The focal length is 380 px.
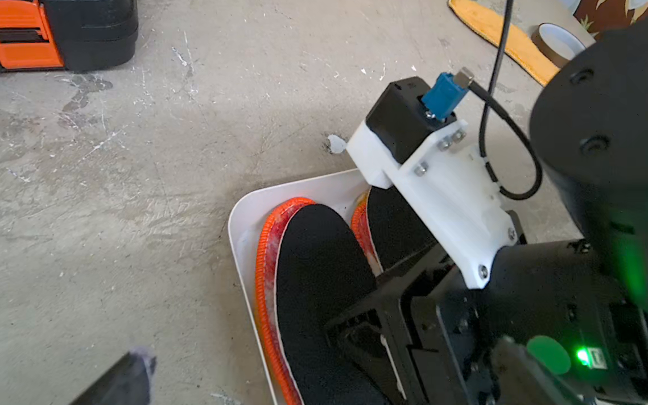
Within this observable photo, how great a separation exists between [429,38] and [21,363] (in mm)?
496

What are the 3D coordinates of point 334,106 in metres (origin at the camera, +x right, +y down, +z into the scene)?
(0.011, -0.093, 0.382)

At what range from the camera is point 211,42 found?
0.378m

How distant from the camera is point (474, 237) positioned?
173 millimetres

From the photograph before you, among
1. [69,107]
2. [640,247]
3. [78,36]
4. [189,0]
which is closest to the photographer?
[640,247]

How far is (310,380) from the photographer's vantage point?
0.766ft

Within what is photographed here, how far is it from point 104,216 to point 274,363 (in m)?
0.150

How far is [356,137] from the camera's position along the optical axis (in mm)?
191

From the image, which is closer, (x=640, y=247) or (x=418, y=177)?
(x=640, y=247)

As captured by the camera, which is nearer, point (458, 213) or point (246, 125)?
point (458, 213)

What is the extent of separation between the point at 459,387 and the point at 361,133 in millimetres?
110

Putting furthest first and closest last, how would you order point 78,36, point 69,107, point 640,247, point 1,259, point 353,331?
point 69,107 > point 78,36 > point 1,259 > point 353,331 > point 640,247

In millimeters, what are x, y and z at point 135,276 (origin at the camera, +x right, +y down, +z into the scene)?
(-123, 44, 261)

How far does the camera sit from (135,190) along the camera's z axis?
11.28 inches

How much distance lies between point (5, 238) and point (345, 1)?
1.384ft

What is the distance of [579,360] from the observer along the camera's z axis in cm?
14.2

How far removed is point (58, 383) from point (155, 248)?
0.274 feet

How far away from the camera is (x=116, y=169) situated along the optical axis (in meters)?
0.290

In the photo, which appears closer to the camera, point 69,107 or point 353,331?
point 353,331

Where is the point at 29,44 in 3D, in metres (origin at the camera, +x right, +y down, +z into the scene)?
(-0.208, -0.105, 0.264)

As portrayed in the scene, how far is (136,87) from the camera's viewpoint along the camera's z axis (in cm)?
32.8

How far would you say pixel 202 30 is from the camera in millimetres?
382

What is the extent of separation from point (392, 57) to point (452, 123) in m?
0.302
